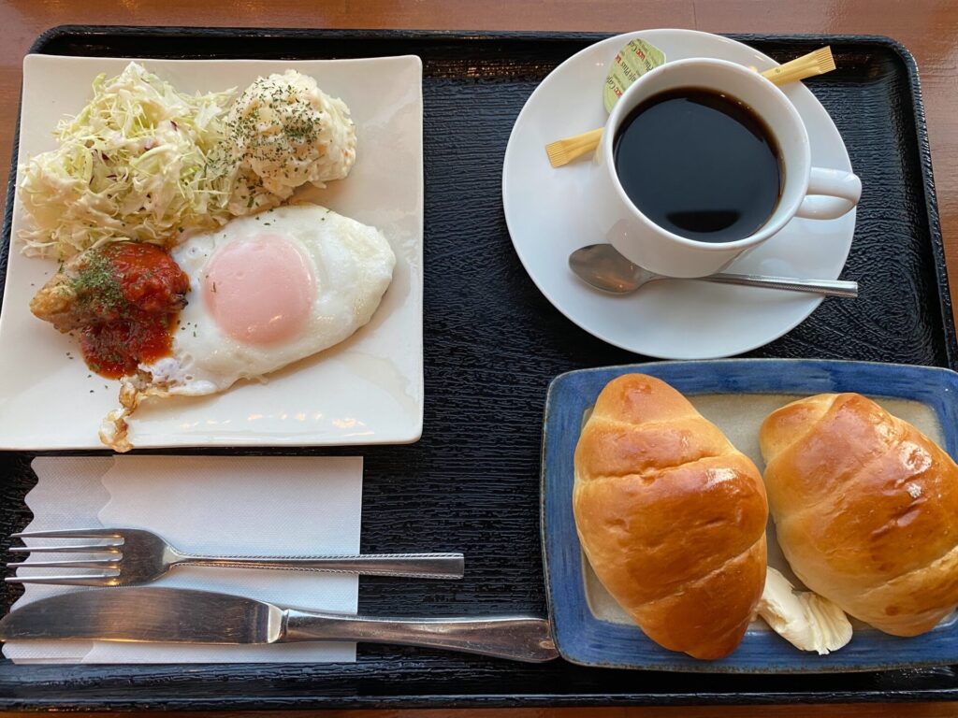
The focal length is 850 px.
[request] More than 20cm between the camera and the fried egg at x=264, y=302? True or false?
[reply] true
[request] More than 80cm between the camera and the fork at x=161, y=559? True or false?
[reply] false
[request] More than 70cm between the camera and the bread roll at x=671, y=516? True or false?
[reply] false
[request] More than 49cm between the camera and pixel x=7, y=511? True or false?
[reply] false
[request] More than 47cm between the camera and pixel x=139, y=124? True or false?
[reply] false
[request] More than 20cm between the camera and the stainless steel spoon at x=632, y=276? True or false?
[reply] true
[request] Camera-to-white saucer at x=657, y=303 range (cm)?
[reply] 36.6cm
